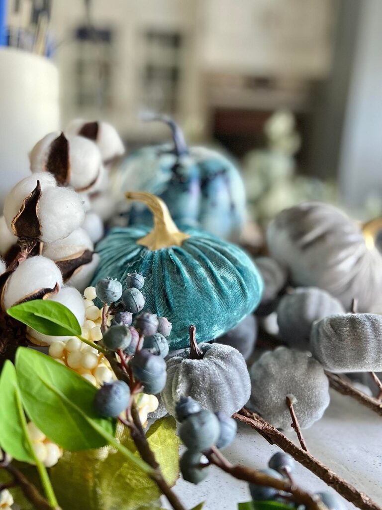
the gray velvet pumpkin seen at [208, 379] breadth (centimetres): 4.2
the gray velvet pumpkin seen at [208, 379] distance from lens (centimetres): 33.1
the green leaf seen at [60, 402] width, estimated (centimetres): 2.9
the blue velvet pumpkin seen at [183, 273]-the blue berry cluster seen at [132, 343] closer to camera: blue berry cluster
